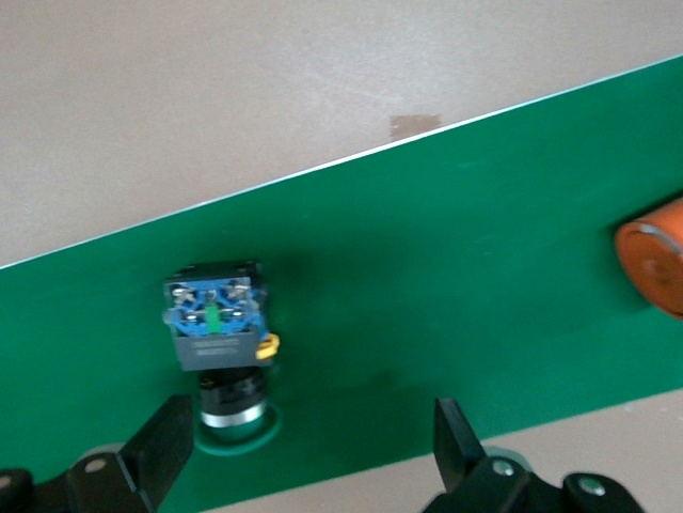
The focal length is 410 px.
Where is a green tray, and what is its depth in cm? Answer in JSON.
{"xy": [442, 264], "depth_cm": 18.4}
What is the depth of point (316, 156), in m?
0.244
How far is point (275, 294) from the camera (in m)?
0.188
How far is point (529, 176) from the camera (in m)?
0.176
